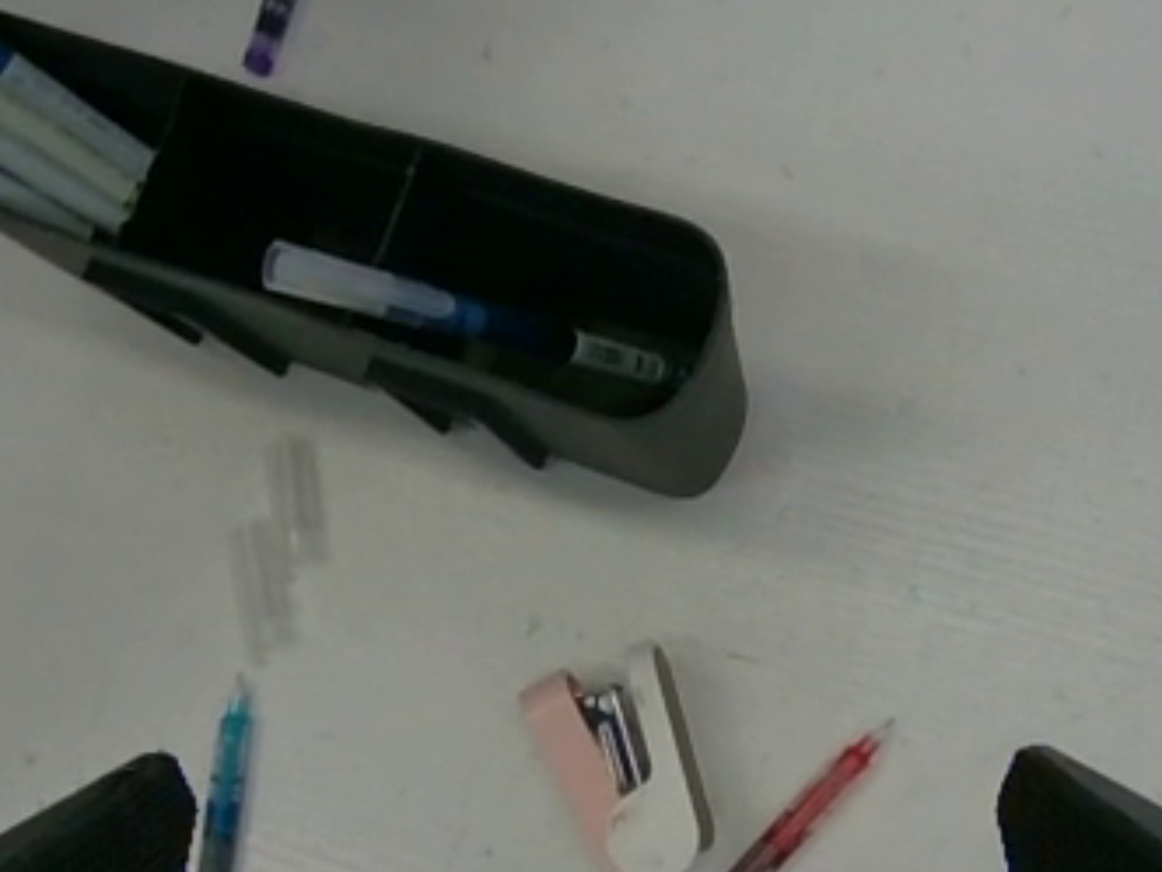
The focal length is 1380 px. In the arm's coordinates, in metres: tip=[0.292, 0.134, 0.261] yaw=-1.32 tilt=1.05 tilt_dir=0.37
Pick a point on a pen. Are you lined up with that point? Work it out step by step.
Pen: at (757, 870)
Going straight down, the gripper lands at: (789, 776)
Offset right in the picture ~ -0.009 m
Offset up in the picture ~ -0.027 m
Picture right, in the arm's axes = (cos(yaw), sin(yaw)) = (cos(-1.32), sin(-1.32)) = (0.248, -0.969)
Picture up, in the arm's axes = (-sin(yaw), cos(yaw)) = (0.969, 0.248)
Move = offset right * picture right + offset up * picture up = -0.009 * (0.248, -0.969) + (-0.027) * (0.969, 0.248) = (-0.028, 0.002) m
New position = tip + move = (0.292, 0.134) + (-0.028, 0.002) = (0.264, 0.136) m
Length of the move = sqrt((-0.028)**2 + 0.002**2) = 0.028 m
Lined up (within 0.02 m)? 0.028 >= 0.02, so no
